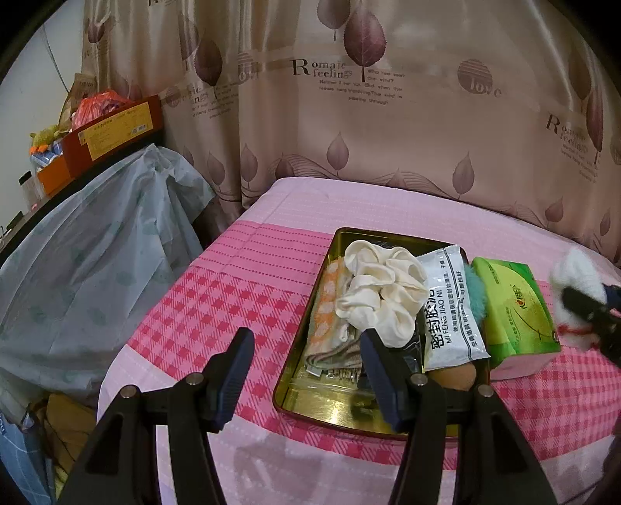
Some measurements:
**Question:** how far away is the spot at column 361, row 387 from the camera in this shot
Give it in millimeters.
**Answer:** I'd estimate 190 mm.

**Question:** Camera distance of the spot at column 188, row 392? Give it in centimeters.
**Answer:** Estimated at 6.6 cm.

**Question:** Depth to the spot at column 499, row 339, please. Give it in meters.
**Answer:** I'd estimate 0.157 m.

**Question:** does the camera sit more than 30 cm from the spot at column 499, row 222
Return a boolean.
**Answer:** True

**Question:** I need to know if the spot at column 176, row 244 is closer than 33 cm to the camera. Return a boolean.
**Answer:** False

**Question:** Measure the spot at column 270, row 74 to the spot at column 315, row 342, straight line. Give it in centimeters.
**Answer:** That's roughly 54.2 cm.

